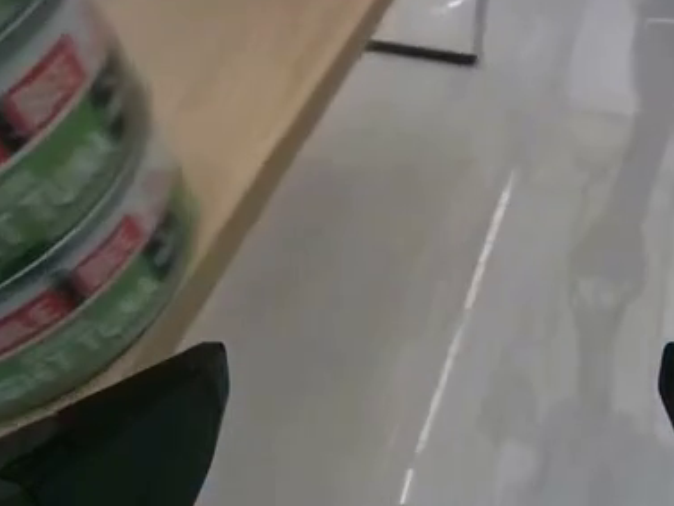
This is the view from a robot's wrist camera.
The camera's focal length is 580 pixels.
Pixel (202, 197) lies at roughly 14.9cm from the camera.
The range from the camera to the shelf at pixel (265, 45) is 18.8cm.
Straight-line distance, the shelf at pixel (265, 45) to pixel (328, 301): 14.4cm.
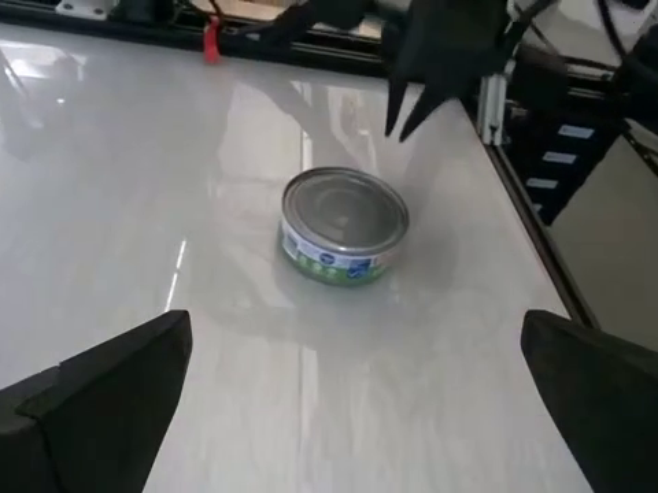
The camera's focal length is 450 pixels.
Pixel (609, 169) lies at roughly 217.4cm from the camera.
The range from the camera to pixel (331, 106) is 45.8cm.
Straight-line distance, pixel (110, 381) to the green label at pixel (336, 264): 21.1cm.
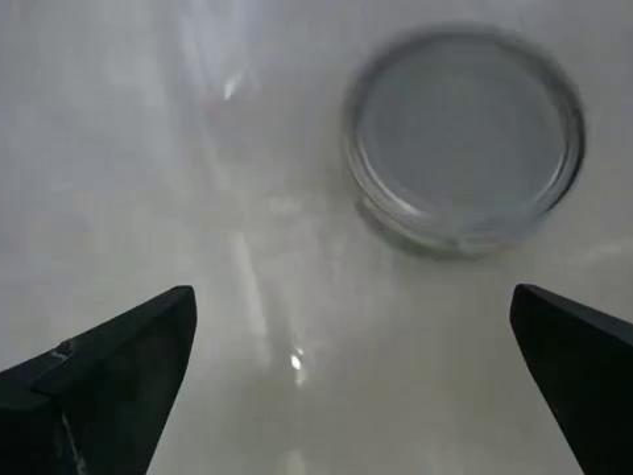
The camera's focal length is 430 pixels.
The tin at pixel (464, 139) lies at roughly 15.8cm from the camera.
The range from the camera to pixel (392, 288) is 17.0cm.
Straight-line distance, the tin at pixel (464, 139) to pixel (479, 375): 8.8cm.
